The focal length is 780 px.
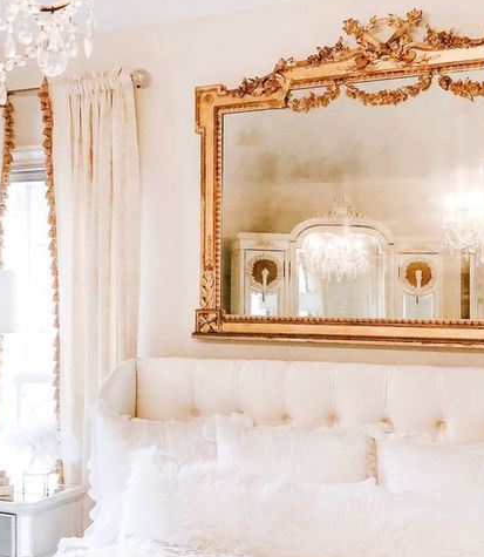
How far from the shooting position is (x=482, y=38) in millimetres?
2592

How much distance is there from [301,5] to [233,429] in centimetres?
155

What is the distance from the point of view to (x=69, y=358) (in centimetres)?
312

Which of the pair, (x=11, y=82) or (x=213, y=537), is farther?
(x=11, y=82)

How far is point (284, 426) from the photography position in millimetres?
2559

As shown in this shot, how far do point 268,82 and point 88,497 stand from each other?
1752 millimetres

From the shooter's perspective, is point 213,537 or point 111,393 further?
point 111,393

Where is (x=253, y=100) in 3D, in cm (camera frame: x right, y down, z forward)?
(4, -66, 290)

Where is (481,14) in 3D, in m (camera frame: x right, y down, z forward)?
(0.79, -0.87, 2.62)

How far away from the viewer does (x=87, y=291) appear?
122 inches

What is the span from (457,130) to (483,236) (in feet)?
1.19

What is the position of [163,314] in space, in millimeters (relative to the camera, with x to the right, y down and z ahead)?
(-310, 143, 3062)

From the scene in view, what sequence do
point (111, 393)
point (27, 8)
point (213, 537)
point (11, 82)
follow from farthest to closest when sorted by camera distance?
point (11, 82) → point (111, 393) → point (213, 537) → point (27, 8)

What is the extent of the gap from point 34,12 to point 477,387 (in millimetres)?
1662

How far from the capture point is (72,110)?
319 centimetres

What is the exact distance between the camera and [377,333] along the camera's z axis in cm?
268

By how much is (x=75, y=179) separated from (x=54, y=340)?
66cm

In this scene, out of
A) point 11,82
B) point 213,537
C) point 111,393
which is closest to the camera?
point 213,537

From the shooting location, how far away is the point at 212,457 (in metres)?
2.54

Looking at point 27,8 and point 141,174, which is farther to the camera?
point 141,174

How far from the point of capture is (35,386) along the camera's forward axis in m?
3.46

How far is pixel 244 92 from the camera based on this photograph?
2.91 meters

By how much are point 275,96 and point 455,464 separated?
4.72ft
